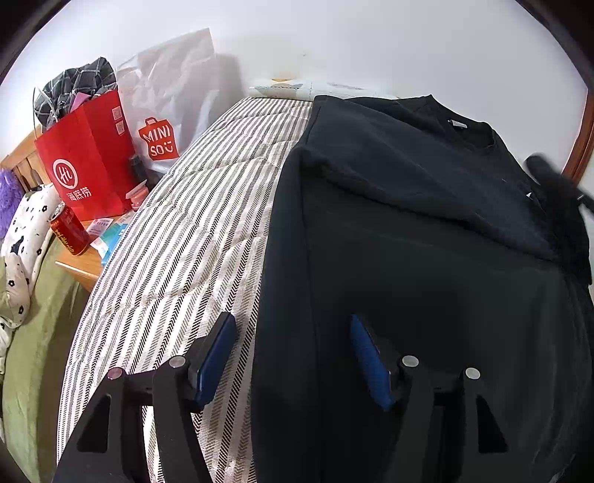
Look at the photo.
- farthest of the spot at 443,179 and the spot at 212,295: The spot at 443,179
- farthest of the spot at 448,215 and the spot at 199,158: The spot at 199,158
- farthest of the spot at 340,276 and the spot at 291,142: The spot at 291,142
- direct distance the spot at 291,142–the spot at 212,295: 200 mm
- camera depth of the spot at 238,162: 217 mm
